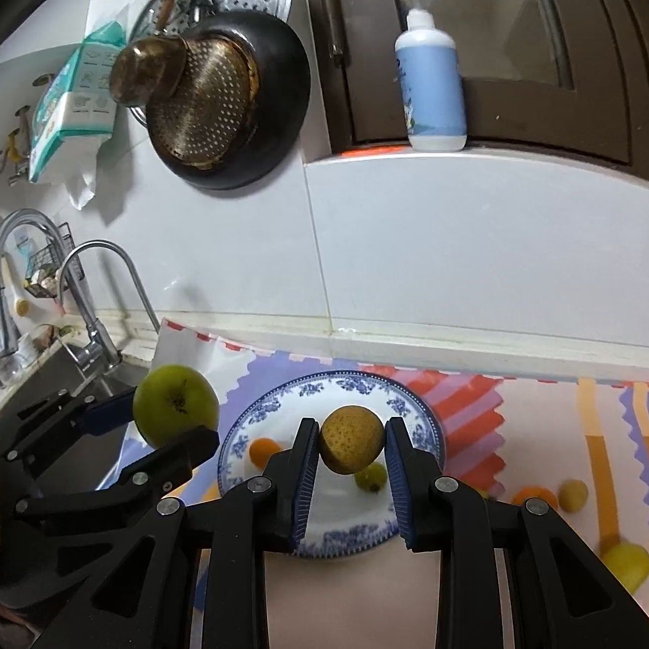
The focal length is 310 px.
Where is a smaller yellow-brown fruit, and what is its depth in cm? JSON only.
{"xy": [352, 440], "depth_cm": 10.6}
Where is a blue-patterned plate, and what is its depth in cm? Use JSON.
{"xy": [412, 400], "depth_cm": 31.1}
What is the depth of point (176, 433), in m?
0.131
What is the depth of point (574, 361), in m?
0.281
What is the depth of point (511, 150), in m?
0.238
